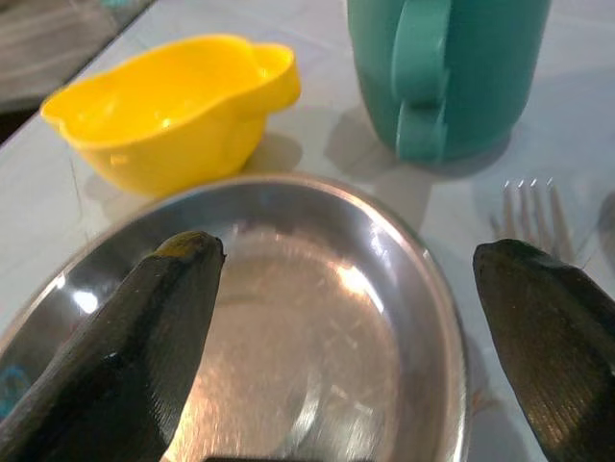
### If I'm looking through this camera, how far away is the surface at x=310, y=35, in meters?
0.328 meters or so.

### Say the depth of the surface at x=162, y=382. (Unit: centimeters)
Maybe 6.6 centimeters.

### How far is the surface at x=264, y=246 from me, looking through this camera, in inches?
Depth: 6.9 inches.

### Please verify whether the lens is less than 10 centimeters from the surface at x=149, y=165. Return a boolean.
false

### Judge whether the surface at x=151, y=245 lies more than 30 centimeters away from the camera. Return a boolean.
false

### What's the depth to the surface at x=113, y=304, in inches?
About 2.6 inches from the camera.

